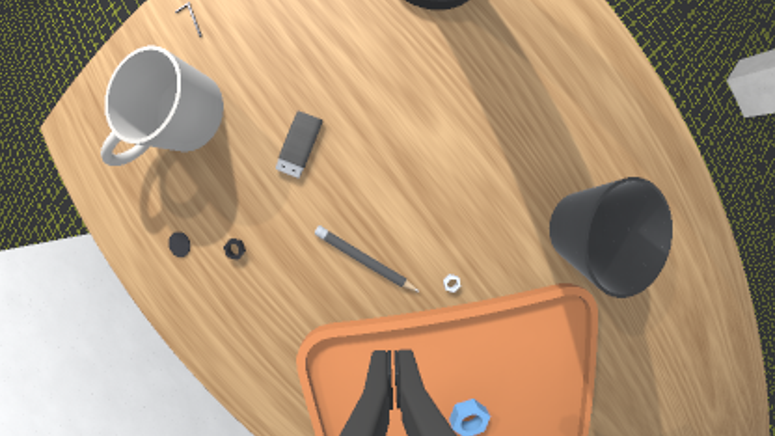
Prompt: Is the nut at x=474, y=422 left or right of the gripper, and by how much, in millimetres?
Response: Best guess: 81 mm to the right.

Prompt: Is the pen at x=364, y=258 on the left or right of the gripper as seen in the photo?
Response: The pen at x=364, y=258? left.

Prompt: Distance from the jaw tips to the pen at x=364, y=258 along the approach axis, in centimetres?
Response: I'd say 16.8 cm.

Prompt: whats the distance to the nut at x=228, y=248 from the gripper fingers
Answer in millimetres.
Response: The fingertips are 214 mm from the nut at x=228, y=248.

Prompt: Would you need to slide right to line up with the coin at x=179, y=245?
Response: no

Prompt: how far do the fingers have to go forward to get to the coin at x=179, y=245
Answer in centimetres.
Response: Around 17.0 cm to go.

